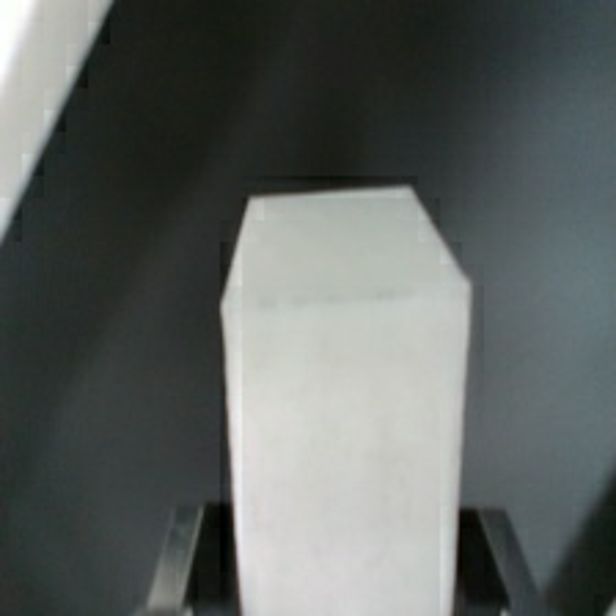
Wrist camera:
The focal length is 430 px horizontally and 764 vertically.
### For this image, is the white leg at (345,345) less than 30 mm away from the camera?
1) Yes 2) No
2

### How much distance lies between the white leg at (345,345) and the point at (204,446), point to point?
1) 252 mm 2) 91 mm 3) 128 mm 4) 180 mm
2

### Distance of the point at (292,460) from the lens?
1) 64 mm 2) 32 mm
1

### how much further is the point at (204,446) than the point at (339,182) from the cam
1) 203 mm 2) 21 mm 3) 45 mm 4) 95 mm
2

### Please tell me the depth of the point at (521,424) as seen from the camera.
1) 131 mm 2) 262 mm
1

